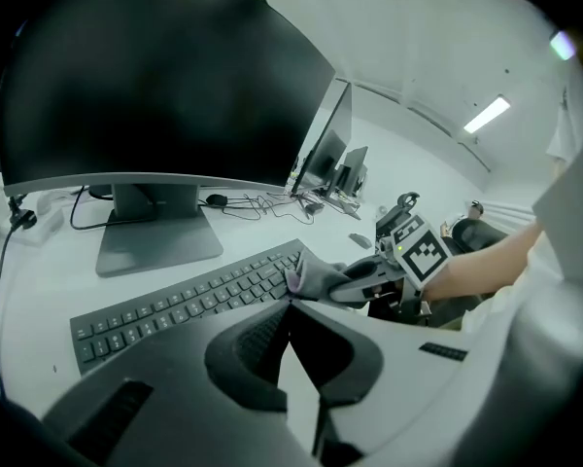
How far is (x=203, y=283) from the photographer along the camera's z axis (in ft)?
0.562

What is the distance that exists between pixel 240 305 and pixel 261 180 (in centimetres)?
24.2

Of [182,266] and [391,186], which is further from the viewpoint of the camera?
[391,186]

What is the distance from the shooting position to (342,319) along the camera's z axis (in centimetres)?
7.7

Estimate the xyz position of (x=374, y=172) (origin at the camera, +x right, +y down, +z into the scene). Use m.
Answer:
(2.027, -1.468, 3.144)

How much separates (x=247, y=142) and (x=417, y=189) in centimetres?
407.5

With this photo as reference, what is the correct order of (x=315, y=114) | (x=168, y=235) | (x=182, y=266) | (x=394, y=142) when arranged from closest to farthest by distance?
(x=182, y=266)
(x=168, y=235)
(x=315, y=114)
(x=394, y=142)

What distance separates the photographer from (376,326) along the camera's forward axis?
0.214 ft

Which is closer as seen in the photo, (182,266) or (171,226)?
(182,266)

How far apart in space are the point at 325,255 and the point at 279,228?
16.0 cm

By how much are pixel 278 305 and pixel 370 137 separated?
13.928 feet

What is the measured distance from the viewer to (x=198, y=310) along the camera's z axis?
0.143 metres

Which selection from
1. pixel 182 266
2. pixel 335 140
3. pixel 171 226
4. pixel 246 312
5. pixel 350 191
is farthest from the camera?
pixel 350 191

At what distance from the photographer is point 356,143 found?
10.411 feet

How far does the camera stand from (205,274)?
0.183 m

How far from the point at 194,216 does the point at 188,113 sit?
0.717ft

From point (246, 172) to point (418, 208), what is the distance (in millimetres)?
4086

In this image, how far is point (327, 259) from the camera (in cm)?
40.6

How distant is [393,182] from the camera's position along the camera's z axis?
300.7 cm

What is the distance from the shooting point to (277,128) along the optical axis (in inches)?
9.57

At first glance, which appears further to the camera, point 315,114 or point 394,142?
point 394,142

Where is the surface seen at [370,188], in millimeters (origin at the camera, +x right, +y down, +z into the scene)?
(1944, -1099, 3262)

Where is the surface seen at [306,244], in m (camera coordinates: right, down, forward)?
(0.044, 0.033, 0.426)
